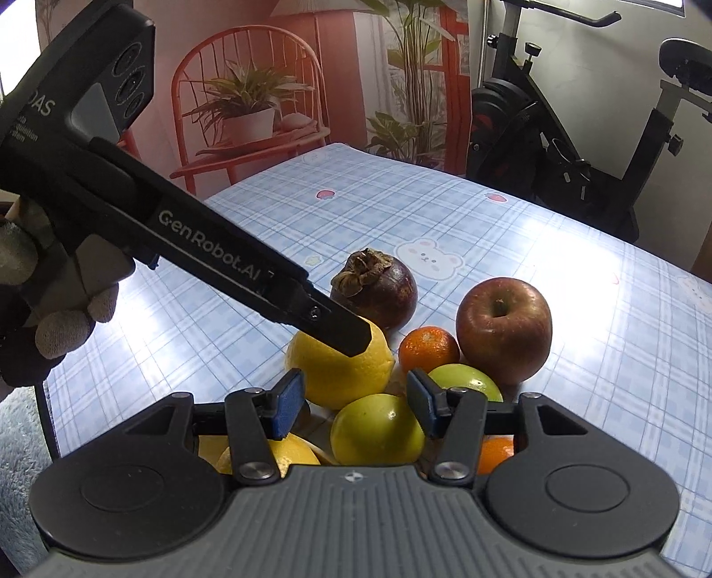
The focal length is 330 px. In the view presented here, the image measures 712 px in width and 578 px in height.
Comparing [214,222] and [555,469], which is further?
[214,222]

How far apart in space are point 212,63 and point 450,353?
2.791ft

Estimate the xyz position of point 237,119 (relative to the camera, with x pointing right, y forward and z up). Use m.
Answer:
(-0.302, 0.749, 0.450)

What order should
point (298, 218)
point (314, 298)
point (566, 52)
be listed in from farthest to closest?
point (566, 52) → point (298, 218) → point (314, 298)

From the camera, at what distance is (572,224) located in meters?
0.328

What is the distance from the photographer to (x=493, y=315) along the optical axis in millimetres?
177

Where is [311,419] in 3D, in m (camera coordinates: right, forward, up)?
(-0.025, 0.191, -0.078)

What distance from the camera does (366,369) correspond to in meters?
0.165

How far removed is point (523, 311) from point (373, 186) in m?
0.309

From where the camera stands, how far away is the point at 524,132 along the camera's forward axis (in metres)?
0.875

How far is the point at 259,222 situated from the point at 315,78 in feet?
2.010

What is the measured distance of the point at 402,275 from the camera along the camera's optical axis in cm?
21.7

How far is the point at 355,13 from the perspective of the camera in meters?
0.661

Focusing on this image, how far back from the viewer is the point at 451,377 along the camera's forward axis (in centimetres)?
15.9

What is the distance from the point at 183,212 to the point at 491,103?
1180 millimetres

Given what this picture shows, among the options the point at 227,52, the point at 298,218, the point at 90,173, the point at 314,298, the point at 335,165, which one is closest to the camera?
the point at 90,173

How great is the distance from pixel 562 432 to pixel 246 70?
2.989 feet

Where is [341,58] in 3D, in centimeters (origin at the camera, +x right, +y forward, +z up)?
(-3.0, 74.2, 63.2)

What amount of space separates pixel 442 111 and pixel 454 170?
227 mm

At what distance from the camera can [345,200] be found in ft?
1.323

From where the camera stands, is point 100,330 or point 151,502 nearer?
point 151,502

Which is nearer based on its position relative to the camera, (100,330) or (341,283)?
(341,283)

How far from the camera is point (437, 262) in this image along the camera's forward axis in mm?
293
